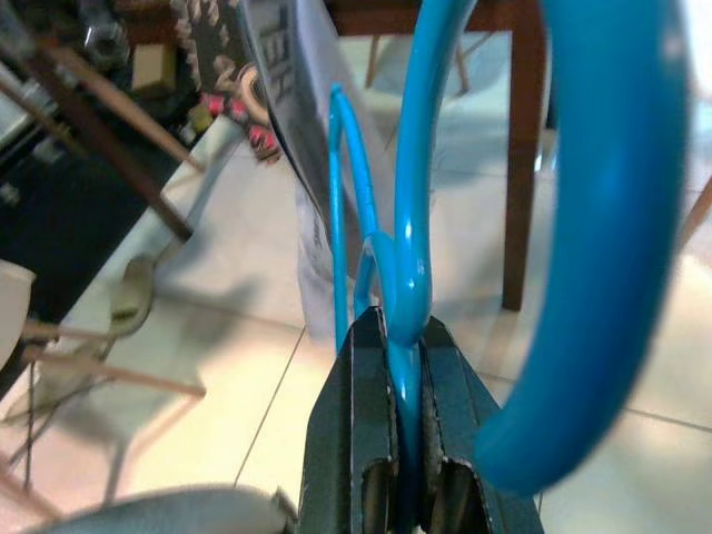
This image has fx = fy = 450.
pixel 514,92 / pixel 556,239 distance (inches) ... 22
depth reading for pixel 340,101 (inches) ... 7
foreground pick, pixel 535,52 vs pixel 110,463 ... pixel 535,52
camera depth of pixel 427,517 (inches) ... 3
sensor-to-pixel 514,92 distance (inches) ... 21
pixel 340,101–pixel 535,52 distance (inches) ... 17
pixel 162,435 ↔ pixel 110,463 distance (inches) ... 5
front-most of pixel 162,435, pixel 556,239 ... pixel 556,239
